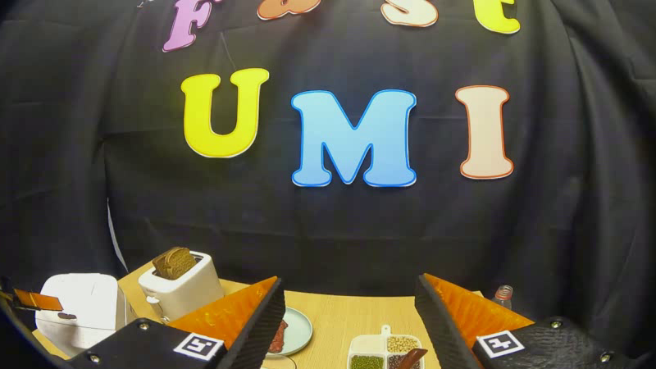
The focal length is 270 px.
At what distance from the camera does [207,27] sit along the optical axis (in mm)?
717

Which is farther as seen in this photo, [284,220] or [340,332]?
[284,220]

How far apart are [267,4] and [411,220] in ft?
3.039

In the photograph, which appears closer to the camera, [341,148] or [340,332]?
[340,332]

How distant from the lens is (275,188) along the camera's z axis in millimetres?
747

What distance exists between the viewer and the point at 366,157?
699 millimetres

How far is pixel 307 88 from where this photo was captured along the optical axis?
0.700 meters

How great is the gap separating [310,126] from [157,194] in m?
0.621

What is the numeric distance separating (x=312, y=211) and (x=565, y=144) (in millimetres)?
784

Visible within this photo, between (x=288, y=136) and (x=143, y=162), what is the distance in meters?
0.586

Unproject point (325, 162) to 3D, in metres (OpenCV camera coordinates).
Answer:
(-0.008, -0.067, 0.718)

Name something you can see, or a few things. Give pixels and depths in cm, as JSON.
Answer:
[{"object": "wooden table", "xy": [330, 328], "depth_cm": 53.7}, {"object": "small bottle", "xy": [502, 294], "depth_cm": 33.5}]

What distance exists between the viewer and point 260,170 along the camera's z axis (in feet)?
2.448

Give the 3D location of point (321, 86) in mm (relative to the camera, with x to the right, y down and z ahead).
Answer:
(-21, -312, 694)

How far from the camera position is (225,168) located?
76.1cm

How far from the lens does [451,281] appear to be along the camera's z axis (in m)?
0.695

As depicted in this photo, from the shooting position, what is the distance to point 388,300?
2.084 feet
